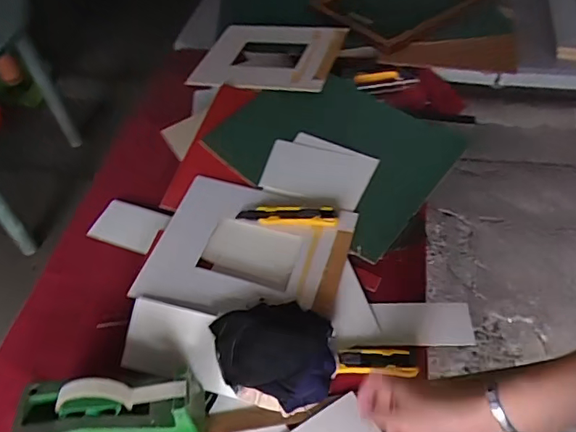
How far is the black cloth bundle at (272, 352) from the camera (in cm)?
65.5
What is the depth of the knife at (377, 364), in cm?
66.6
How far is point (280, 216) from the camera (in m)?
0.794
